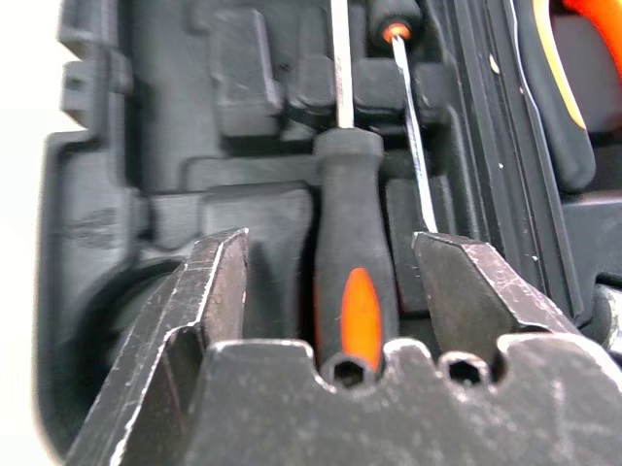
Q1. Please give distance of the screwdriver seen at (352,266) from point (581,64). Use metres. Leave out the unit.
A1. 0.116

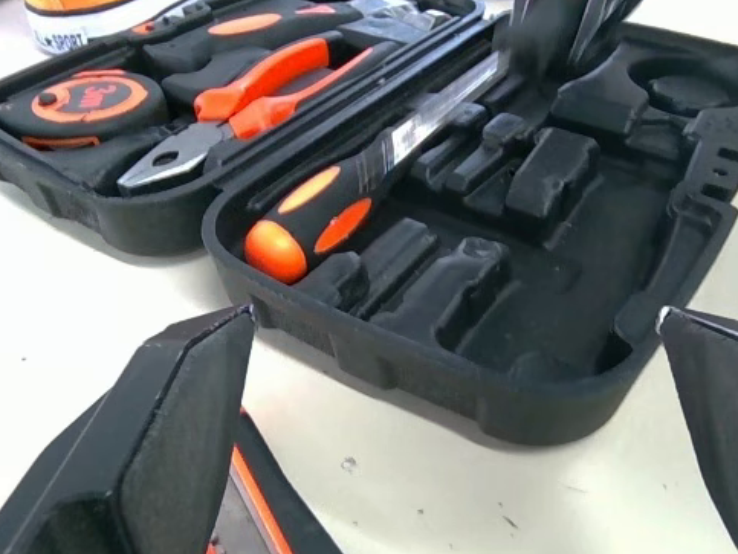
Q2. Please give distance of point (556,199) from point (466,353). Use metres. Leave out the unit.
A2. 0.069

